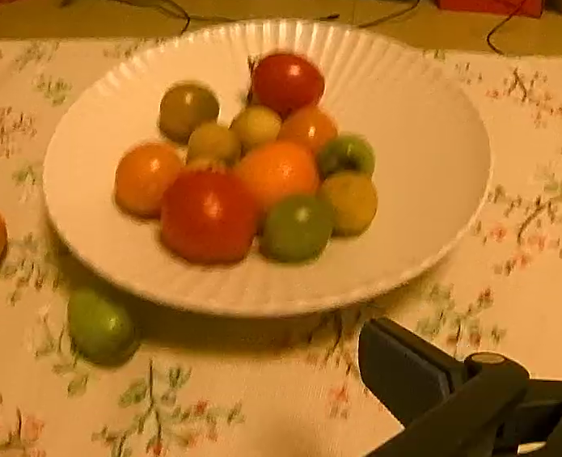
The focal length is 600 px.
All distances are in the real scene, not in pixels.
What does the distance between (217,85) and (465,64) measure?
6.65 inches

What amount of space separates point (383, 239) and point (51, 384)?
15.0cm

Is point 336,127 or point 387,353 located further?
point 336,127

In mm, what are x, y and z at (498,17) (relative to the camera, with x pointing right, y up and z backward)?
(455, 410, -1111)

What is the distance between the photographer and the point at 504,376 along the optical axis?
0.090 m

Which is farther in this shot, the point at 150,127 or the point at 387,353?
the point at 150,127

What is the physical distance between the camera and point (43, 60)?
407mm

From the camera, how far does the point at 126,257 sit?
23.2cm

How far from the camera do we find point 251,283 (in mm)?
230

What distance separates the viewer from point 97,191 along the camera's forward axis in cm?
26.8

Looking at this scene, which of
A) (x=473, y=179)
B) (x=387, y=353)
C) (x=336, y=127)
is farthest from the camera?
(x=336, y=127)

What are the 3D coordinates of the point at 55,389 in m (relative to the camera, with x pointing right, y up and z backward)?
(-0.091, -0.068, -0.230)

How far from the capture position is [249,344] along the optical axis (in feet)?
0.790

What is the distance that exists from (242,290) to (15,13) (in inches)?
51.67

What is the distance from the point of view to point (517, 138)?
1.061ft

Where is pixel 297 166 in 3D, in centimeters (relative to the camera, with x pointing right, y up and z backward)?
(0.7, 2.7, -25.8)

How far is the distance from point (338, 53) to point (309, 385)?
0.193 m

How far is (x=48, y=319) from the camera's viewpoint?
0.255 metres

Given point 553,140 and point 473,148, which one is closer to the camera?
point 473,148

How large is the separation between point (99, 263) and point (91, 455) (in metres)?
0.075

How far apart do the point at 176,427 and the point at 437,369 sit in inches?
5.32

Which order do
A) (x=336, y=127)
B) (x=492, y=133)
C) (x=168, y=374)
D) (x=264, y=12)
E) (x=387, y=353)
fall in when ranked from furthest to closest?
(x=264, y=12) > (x=492, y=133) > (x=336, y=127) > (x=168, y=374) > (x=387, y=353)

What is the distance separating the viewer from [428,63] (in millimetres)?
311
